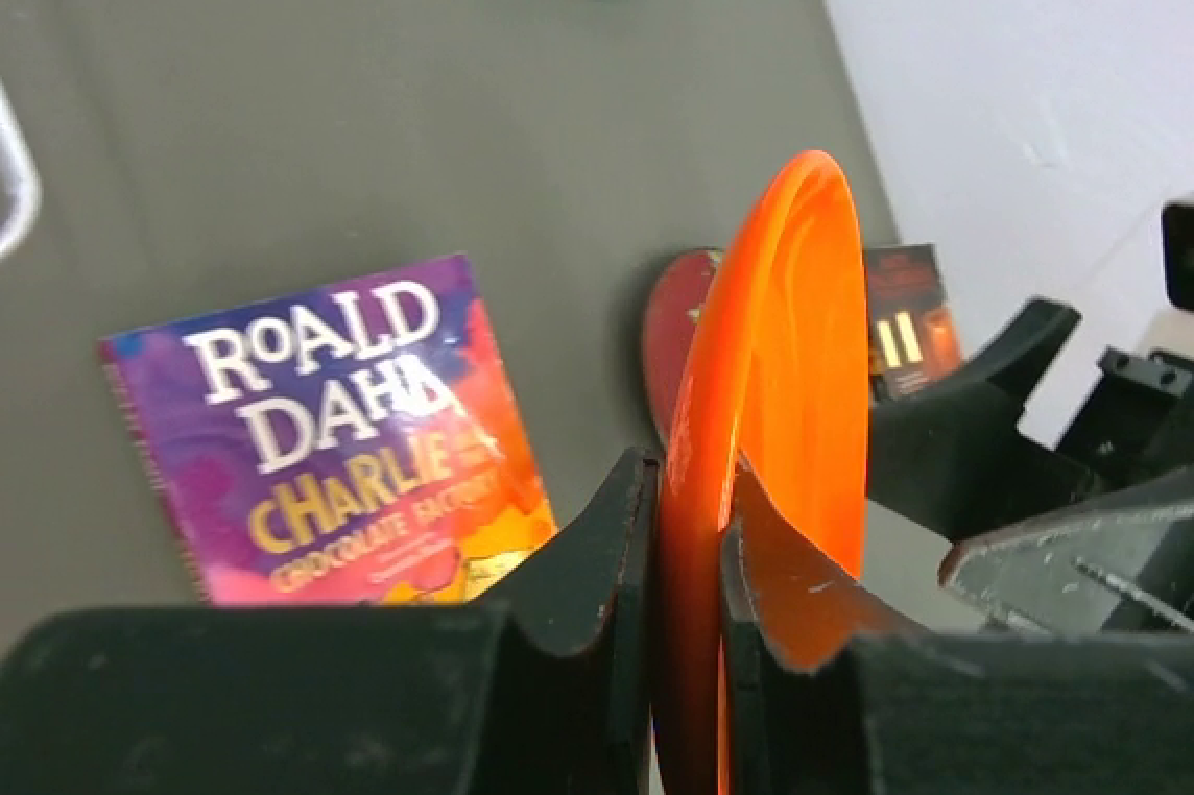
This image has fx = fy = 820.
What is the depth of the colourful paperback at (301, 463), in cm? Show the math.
Real size ≈ 12.9 cm
Opposite edges: (164, 496), (518, 413)
Apparent size = √((518 − 164)² + (496 − 413)²) = 364 px
Distance = focal length × real size / apparent size = 820 × 12.9 / 364 = 29.1 cm
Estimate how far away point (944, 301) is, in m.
0.696
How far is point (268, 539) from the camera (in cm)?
26.4
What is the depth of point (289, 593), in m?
0.265
